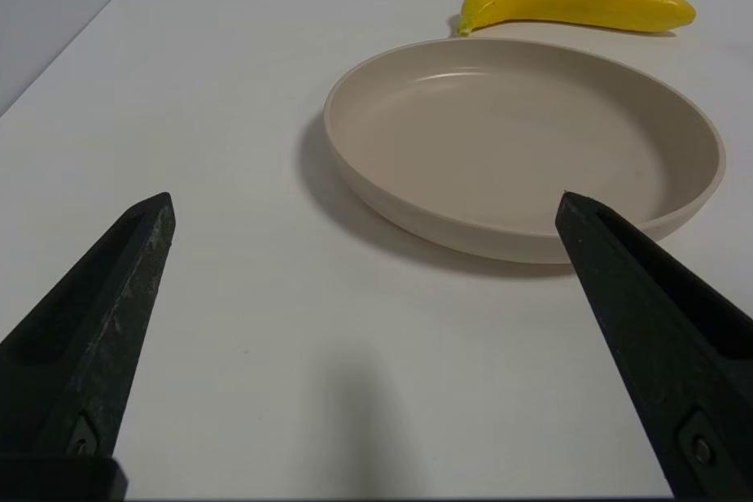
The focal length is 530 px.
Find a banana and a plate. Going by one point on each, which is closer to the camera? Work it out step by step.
Banana: pixel (575, 3), depth ≈ 46.0 cm
Plate: pixel (697, 192), depth ≈ 24.4 cm
Depths: 24.4 < 46.0
Closer to the camera: plate
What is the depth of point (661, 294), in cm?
8.6
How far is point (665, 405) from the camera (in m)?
0.08
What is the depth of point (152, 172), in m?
0.33
